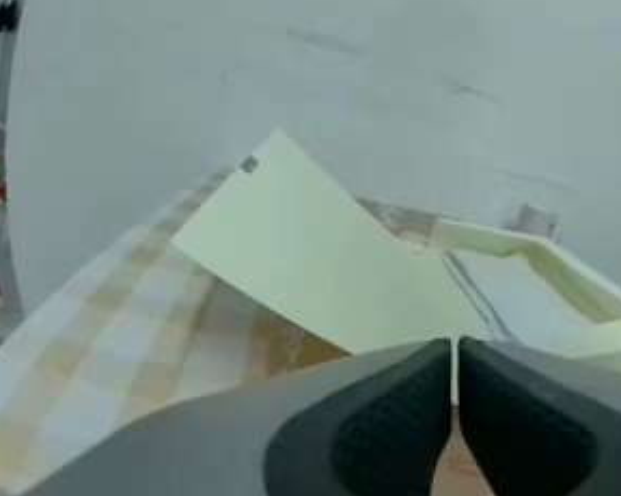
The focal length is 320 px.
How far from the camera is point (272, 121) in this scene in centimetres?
62.9

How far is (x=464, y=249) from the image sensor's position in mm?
499

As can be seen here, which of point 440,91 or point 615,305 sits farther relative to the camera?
point 440,91

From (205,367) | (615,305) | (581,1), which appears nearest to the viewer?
(205,367)

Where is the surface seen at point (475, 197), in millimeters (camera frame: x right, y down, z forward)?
(361, -108, 655)

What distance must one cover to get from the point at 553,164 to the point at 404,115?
394mm

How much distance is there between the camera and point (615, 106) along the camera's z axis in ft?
1.68

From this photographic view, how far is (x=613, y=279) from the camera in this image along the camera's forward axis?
73.4 centimetres

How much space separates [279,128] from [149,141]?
27.1 cm

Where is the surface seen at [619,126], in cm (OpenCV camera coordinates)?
(76.7, -29.7, 53.1)

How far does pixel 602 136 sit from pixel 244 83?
0.85m

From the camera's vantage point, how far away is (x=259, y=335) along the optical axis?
0.29 meters

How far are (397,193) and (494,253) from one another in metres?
0.25

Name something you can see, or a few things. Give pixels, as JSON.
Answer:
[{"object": "lid", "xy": [324, 253]}]

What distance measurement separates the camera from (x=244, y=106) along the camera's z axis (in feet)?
2.04

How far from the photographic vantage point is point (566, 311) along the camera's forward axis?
356 mm

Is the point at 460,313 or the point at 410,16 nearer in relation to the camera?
the point at 460,313

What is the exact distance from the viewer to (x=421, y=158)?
62.9 cm
